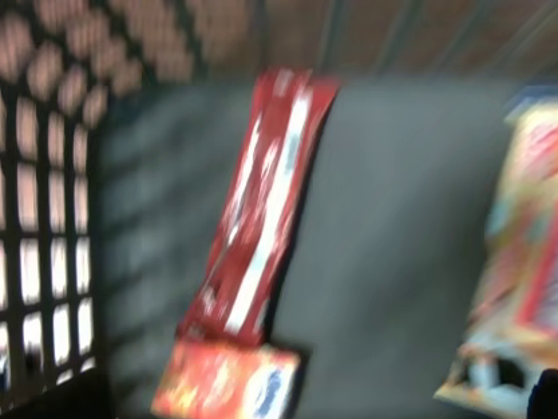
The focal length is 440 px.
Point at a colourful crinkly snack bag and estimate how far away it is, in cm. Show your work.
Pixel: (225, 388)
Edges: (167, 367), (286, 402)
Size in the image = sqrt((286 - 167)^2 + (402 - 367)^2) = 124 px
Real size ≈ 7.3 cm
Distance = focal length * real size / size in the image = 440 * 7.3 / 124 = 25.9 cm
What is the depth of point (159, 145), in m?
0.28
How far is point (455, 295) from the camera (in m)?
0.29
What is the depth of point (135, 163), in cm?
27.7
